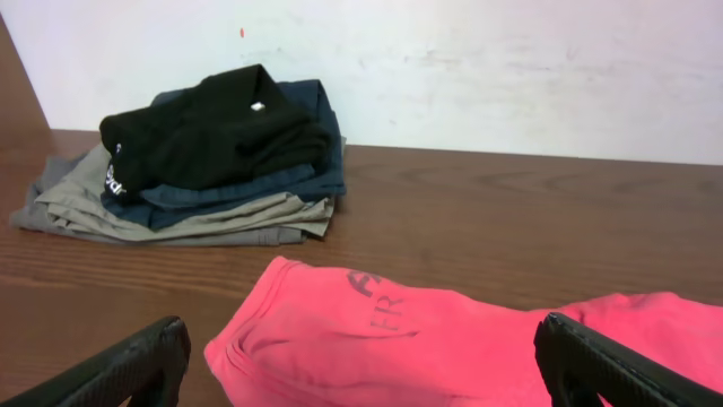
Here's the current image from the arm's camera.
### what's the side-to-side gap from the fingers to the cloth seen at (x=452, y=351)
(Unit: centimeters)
That's 6.9 cm to the right.

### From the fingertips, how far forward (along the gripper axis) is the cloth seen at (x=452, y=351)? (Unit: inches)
5.3 in more.

